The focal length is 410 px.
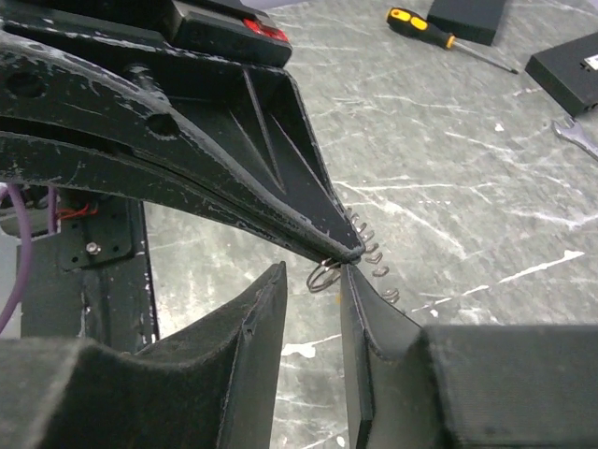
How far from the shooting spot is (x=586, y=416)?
28mm

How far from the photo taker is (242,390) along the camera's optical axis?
76 millimetres

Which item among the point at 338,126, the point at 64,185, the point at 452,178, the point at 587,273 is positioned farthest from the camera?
the point at 338,126

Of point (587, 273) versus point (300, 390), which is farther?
point (587, 273)

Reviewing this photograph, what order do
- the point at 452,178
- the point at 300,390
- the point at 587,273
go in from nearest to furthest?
1. the point at 300,390
2. the point at 587,273
3. the point at 452,178

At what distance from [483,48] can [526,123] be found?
0.472 ft

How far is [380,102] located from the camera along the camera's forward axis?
0.52 m

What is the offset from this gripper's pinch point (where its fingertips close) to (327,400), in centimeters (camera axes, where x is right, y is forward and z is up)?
(1.9, 20.1, -13.5)

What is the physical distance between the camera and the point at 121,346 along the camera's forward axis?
38.6 cm

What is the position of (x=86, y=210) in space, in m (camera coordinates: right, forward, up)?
(-0.226, 0.448, 0.015)

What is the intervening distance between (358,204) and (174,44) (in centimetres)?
33.1

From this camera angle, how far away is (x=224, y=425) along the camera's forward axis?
0.213ft

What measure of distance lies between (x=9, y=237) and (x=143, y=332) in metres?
0.19

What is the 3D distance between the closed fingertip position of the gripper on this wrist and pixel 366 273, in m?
0.27

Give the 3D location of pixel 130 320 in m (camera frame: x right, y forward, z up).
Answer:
(-0.159, 0.397, -0.091)

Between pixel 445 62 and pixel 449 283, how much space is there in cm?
32.7

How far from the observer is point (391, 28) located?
1.905ft

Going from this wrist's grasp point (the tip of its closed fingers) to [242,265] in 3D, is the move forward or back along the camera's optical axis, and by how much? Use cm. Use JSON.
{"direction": "forward", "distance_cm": 26.9}

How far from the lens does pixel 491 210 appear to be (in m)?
0.43

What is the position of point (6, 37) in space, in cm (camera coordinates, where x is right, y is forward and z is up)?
(-6.7, 9.7, 4.3)

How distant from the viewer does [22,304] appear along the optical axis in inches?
16.08

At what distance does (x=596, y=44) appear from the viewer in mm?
513

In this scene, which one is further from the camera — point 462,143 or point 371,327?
point 462,143

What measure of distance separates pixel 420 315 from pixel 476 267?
80mm

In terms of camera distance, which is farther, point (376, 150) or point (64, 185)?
point (376, 150)

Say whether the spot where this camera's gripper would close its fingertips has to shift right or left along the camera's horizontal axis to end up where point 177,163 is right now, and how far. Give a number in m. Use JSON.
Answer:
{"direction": "left", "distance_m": 0.043}

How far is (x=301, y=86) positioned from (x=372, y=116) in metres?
0.11
